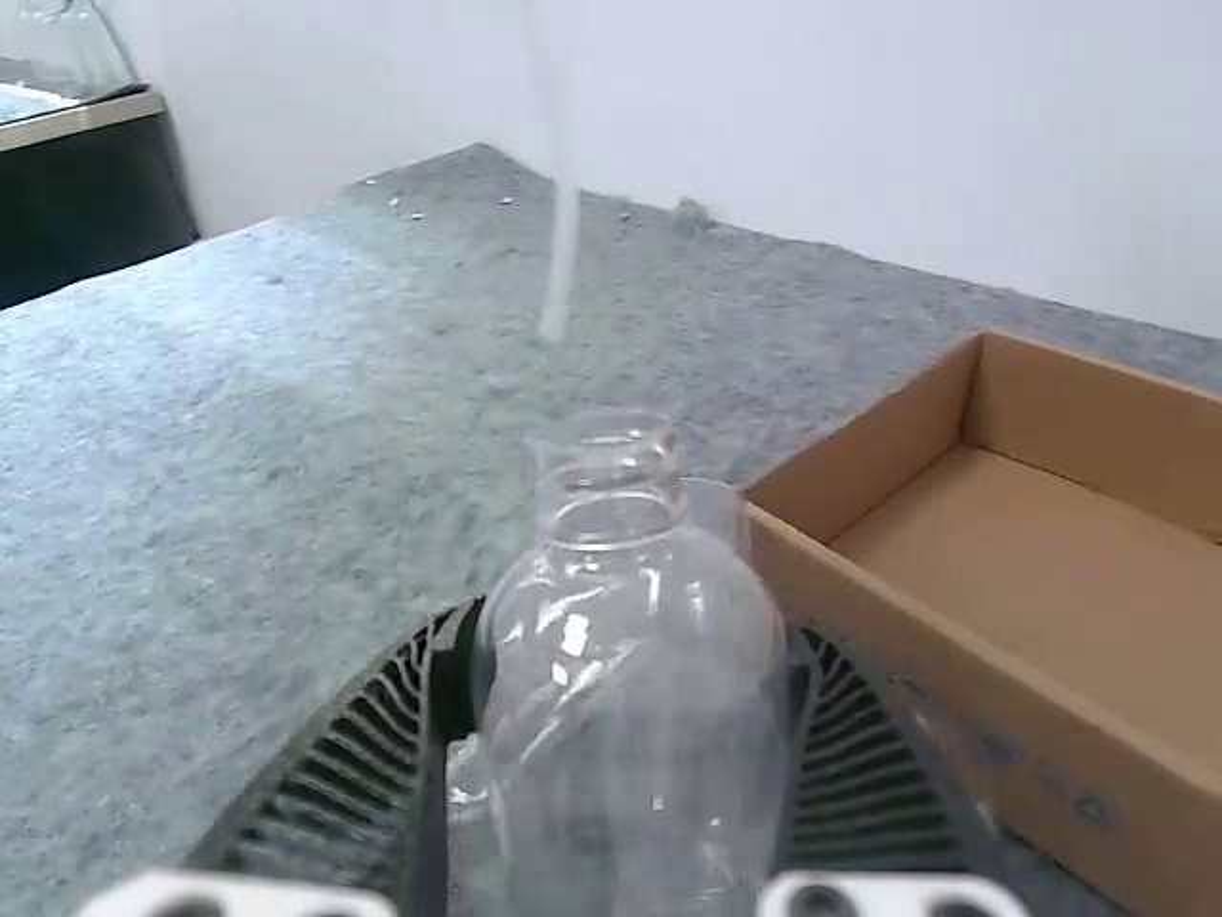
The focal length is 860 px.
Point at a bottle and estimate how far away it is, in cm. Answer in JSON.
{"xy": [621, 736], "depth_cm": 10.7}
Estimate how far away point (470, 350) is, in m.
0.522
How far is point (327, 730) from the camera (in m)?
0.098
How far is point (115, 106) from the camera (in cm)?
120.3
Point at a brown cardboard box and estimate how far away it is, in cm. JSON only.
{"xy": [1007, 530], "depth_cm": 33.0}
